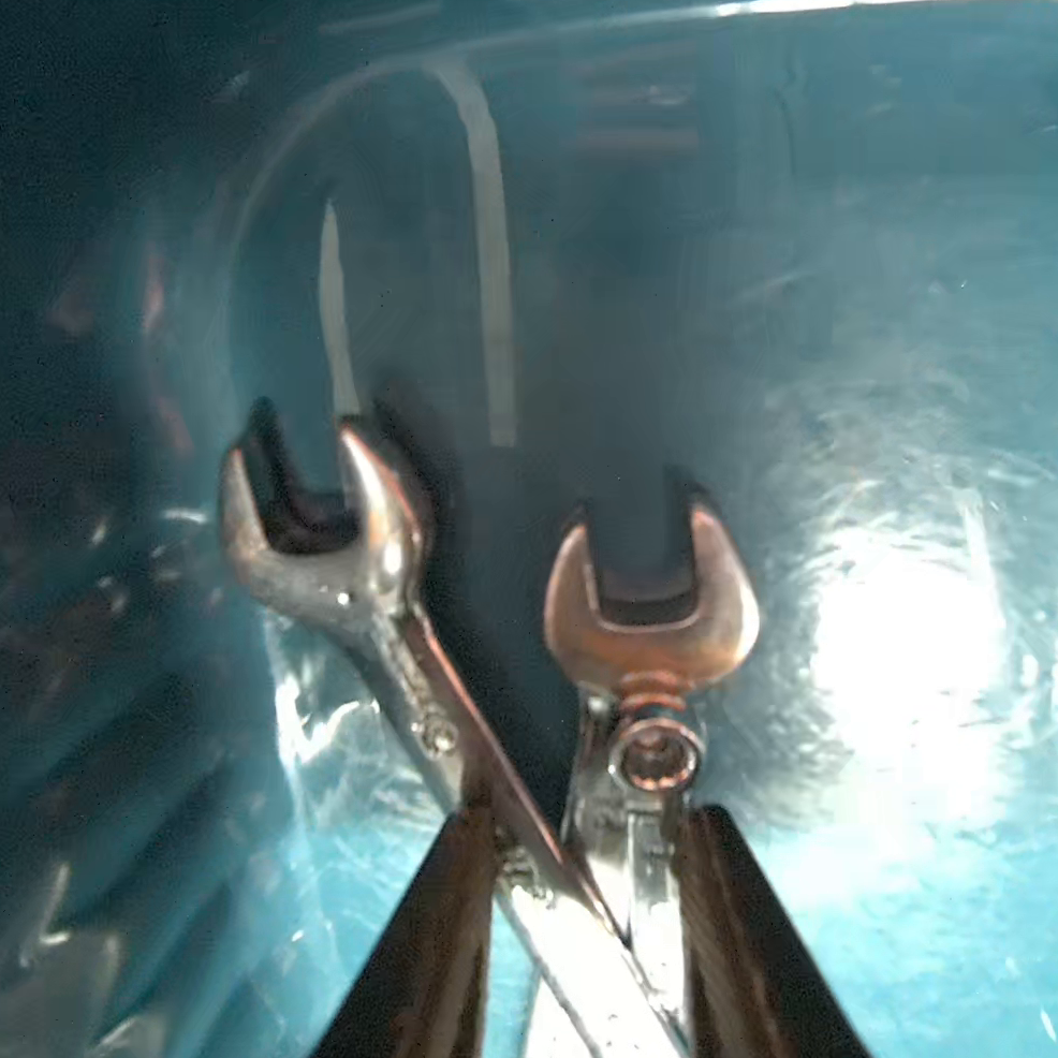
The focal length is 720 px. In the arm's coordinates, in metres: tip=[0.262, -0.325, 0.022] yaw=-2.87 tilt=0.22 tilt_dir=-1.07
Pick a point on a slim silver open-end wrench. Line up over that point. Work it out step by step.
Slim silver open-end wrench: at (353, 588)
Spot straight below the gripper: (588, 829)
Error right in the image ≈ -0.029 m
Error up in the image ≈ 0.032 m
Image right, in the arm's axes = (cos(yaw), sin(yaw)) = (cos(-2.87), sin(-2.87)) = (-0.963, -0.268)
Image up, in the arm's axes = (-sin(yaw), cos(yaw)) = (0.268, -0.963)
Move = error right * image right + error up * image up = -0.029 * (-0.963, -0.268) + 0.032 * (0.268, -0.963) = (0.037, -0.023) m
Target = tip + move = (0.262, -0.325) + (0.037, -0.023) = (0.299, -0.348) m
Length of the move = sqrt(0.037^2 + (-0.023)^2) = 0.044 m
Already lined up (within 0.02 m)? 0.044 >= 0.02, so no
